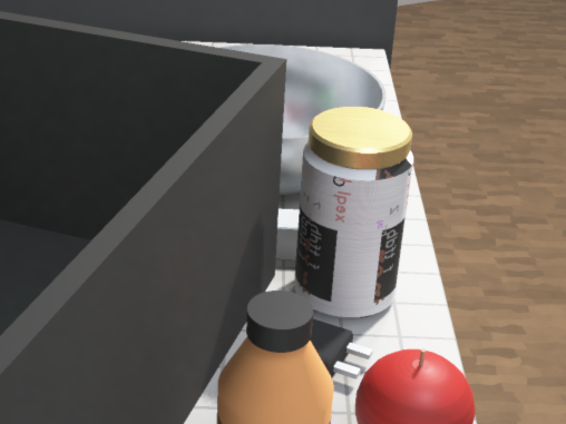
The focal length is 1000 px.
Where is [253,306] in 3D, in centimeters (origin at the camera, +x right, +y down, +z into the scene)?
(-1.3, 4.3, 45.2)

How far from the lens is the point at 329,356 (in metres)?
0.626

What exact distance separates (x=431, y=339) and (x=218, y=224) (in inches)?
7.32

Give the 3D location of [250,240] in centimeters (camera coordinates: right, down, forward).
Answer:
(-2.1, 1.9, 65.1)

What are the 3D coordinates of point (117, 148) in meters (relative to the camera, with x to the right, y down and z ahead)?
(-0.118, -0.045, 0.708)

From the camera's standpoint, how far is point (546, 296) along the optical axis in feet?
7.808

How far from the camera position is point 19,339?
38.4 centimetres

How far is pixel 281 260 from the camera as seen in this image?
75.1cm

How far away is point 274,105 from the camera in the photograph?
64.2 centimetres

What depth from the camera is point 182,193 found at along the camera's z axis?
511 millimetres

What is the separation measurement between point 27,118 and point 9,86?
0.086 feet

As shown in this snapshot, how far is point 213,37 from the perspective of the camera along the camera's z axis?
3.757 feet

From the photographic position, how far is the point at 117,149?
70.8cm

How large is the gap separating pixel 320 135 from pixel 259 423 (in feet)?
0.782

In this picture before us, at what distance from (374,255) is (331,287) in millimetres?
38

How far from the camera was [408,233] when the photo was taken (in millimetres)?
795
